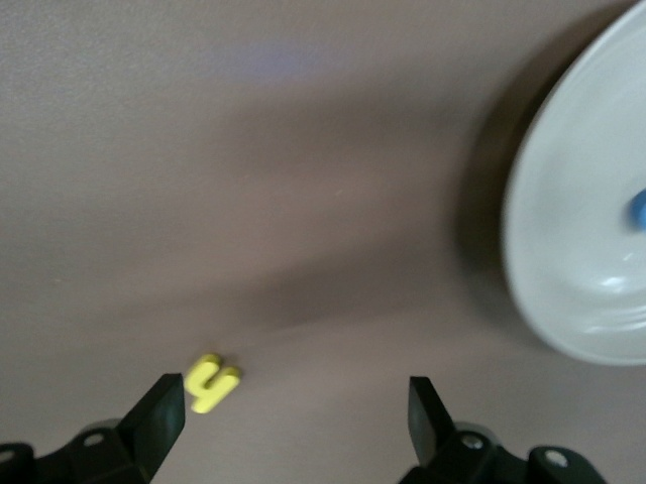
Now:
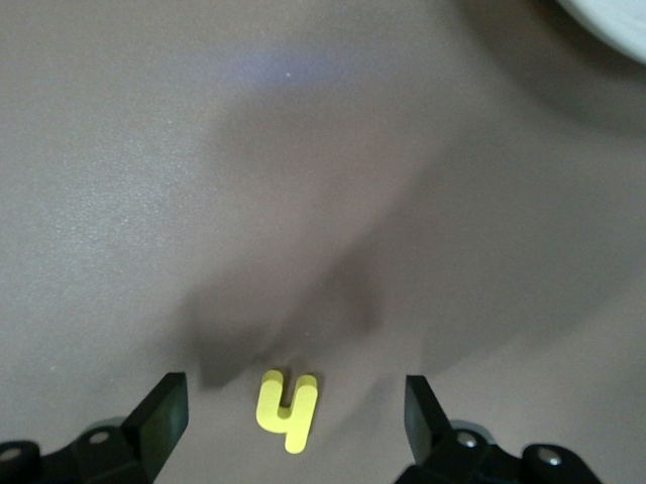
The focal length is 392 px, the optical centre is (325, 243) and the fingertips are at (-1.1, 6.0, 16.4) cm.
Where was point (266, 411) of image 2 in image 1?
[194, 381]
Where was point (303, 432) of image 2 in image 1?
[214, 400]
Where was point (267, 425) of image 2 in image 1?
[193, 388]
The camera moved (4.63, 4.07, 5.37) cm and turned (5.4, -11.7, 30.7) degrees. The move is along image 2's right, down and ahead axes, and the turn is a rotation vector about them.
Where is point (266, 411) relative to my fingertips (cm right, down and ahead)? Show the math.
Same point in image 1: (194, 381)
Lens distortion: small
With the camera's turn undone = (194, 381) rotated by (-5.4, 11.7, -30.7) degrees = (370, 446)
Parallax in x = 370 - 266 = 104 px
Pixels from centre = 370 - 325 = 45 px
Depth = (focal length * move right - pixels from centre * move ahead) / parallax = (392 * 4.63 - 45 * 5.37) / 104 = (1814.96 - 241.65) / 104 = 1573.31 / 104 = 15.1 cm
Right of the camera = (x - centre x) * depth / focal length = (266 - 325) * 15.1 / 392 = -2.3 cm
Down from the camera = (y - centre y) * depth / focal length = (411 - 243) * 15.1 / 392 = 6.5 cm
From the fingertips = (right, down, depth) - fingertips = (-2.3, 6.5, 15.1) - (-1.1, 6.0, 16.4) = (-1.2, 0.5, -1.3) cm
If I closed now, would that point be between the fingertips? yes
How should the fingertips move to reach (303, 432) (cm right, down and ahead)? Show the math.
Same point in image 1: (214, 400)
Lens distortion: small
With the camera's turn undone = (214, 400) rotated by (-5.4, 11.7, -30.7) degrees = (397, 456)
Parallax in x = 397 - 303 = 94 px
Pixels from centre = 397 - 325 = 72 px
Depth = (focal length * move right - pixels from centre * move ahead) / parallax = (392 * 4.63 - 72 * 5.37) / 94 = (1814.96 - 386.64) / 94 = 1428.32 / 94 = 15.2 cm
Right of the camera = (x - centre x) * depth / focal length = (303 - 325) * 15.2 / 392 = -0.9 cm
Down from the camera = (y - centre y) * depth / focal length = (432 - 243) * 15.2 / 392 = 7.3 cm
From the fingertips = (right, down, depth) - fingertips = (-0.9, 7.3, 15.2) - (-1.1, 6.0, 16.4) = (0.2, 1.3, -1.2) cm
If I closed now, would that point be between the fingertips? maybe
